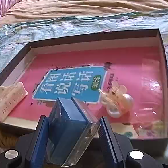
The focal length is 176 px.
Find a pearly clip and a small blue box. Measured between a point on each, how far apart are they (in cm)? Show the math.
Pearly clip: at (117, 101), depth ≈ 21.5 cm
Small blue box: at (71, 127), depth ≈ 10.5 cm
Gap in the image plane ≈ 5.6 cm
Depth gap = 21.5 − 10.5 = 11.0 cm
Straight-line distance = √(gap in the image plane² + depth gap²) = √(5.6² + 11.0²) = 12.3 cm
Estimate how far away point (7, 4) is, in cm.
104.5
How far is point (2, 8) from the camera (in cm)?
101.0
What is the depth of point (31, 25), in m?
0.637
